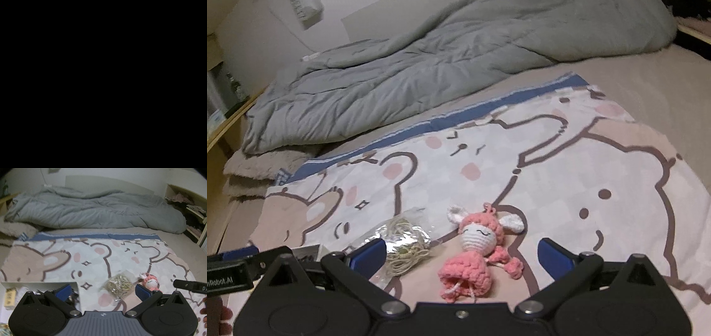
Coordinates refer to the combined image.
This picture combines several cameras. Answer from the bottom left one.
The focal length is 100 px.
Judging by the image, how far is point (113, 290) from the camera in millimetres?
281

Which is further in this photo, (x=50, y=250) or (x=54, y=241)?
(x=54, y=241)

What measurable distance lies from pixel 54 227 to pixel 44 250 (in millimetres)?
237

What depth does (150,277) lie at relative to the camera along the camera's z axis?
0.31m

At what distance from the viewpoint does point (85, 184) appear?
2.570 ft

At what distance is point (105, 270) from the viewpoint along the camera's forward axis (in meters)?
0.36

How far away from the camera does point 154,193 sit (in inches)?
38.59

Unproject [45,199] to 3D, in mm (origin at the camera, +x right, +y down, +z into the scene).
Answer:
(-440, -477, 513)

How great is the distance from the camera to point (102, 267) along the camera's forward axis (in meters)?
0.37

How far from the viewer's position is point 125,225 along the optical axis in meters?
0.67

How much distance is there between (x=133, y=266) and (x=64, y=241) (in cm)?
33.5

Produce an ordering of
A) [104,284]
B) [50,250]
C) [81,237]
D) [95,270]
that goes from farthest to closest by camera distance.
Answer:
1. [81,237]
2. [50,250]
3. [95,270]
4. [104,284]

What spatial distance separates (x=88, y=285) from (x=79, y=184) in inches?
41.12

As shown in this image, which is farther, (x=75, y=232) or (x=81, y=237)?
(x=75, y=232)

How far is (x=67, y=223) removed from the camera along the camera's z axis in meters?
0.55

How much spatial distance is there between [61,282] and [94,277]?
120 millimetres

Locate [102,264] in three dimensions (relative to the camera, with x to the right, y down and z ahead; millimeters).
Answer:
(-3, 8, 378)
